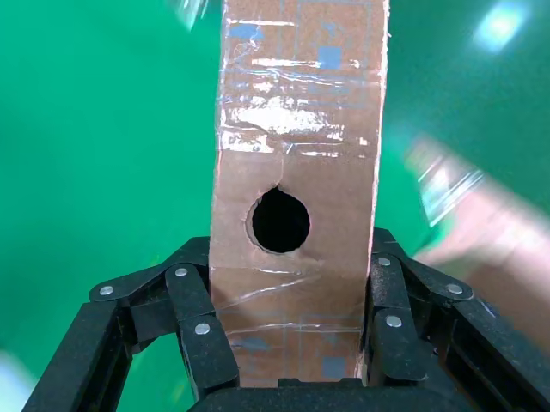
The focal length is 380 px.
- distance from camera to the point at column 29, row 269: 0.532 meters
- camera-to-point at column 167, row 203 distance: 0.535 meters
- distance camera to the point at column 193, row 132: 0.550 meters
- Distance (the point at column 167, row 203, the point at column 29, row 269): 0.219 meters
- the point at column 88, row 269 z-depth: 0.526 meters
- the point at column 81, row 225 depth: 0.538 meters
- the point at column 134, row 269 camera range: 0.521 meters
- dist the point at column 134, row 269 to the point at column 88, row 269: 0.068 meters
